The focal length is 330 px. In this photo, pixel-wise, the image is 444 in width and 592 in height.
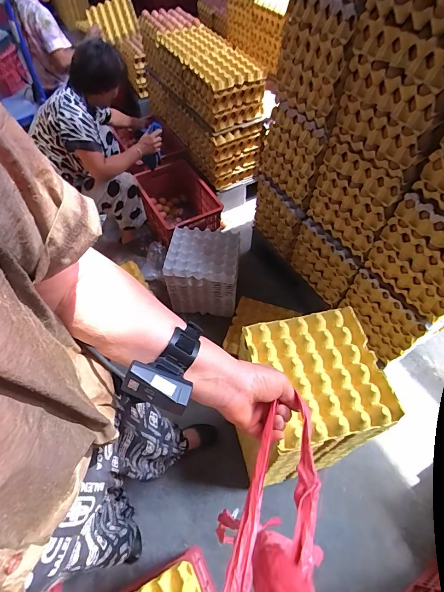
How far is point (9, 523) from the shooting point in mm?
205

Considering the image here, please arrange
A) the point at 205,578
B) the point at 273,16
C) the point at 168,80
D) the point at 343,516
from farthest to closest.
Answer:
1. the point at 168,80
2. the point at 273,16
3. the point at 343,516
4. the point at 205,578

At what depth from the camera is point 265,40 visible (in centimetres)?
191.0

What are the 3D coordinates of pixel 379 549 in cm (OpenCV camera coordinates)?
(54.0, 86.7, 112.3)

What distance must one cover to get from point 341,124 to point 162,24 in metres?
1.606

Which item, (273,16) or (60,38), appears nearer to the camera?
(273,16)

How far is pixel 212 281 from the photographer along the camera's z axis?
1398mm

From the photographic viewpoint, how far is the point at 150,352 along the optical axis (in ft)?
1.161

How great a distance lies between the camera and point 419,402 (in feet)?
4.610

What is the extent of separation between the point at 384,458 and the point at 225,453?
57.7 centimetres

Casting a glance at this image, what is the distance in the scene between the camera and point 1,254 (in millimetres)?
188

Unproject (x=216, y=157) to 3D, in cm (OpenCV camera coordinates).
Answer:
(-3.2, -76.1, 180.5)

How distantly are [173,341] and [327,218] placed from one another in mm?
1016

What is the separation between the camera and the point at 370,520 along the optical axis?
1.153 meters

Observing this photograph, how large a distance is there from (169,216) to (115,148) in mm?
521

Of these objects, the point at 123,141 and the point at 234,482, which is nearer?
the point at 234,482

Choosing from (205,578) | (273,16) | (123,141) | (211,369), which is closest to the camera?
(211,369)

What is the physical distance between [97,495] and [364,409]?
59.8 cm

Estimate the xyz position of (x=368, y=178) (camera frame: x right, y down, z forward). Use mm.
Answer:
(439, -351, 983)

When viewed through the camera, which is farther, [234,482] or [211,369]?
[234,482]

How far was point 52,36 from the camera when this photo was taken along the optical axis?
216.0 cm

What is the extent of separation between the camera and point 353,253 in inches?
45.65

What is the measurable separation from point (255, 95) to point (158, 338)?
5.482ft
